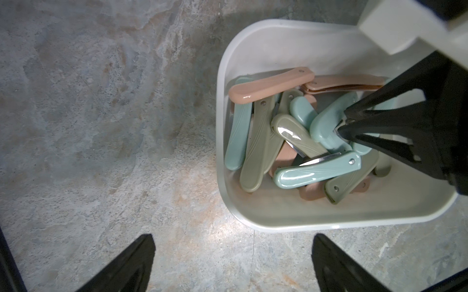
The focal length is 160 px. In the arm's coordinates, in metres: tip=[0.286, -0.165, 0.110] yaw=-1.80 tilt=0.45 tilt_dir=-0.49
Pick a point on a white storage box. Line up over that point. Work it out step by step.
White storage box: pixel (405, 197)
Spot straight below the gripper: (220, 190)
Error right in the image ≈ 0.205 m
Error up in the image ≈ -0.003 m
Image right, in the arm's axes = (cos(yaw), sin(yaw)) = (cos(-1.80), sin(-1.80)) = (-0.227, -0.974)
Image up, in the arm's axes = (-sin(yaw), cos(yaw)) = (0.974, -0.227)
Move = error right × image right + error up × image up = 0.205 × (-0.227, -0.974) + (-0.003) × (0.974, -0.227) = (-0.049, -0.199) m
Goal = tip + move = (0.286, -0.165) + (-0.049, -0.199) = (0.237, -0.364) m
Length of the move = √((-0.049)² + (-0.199)²) = 0.205 m
Lined up before the move (within 0.02 m)? 0.205 ≥ 0.02, so no
